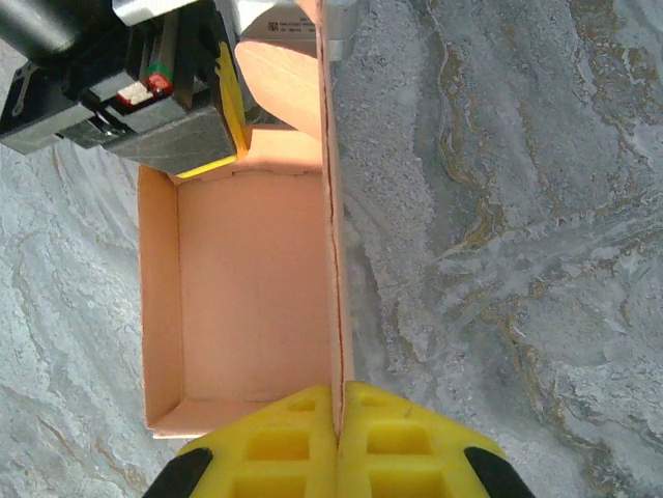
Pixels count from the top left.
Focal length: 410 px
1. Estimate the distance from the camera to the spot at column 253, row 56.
Close to 5.5 inches.
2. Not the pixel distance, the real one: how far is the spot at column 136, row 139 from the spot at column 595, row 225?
The distance is about 10.1 inches.
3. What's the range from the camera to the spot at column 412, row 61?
It's about 9.8 inches away.
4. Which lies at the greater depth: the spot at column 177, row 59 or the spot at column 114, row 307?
It would be the spot at column 114, row 307.
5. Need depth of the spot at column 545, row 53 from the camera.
The depth is 9.7 inches.
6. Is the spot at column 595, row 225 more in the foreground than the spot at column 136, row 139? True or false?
False.
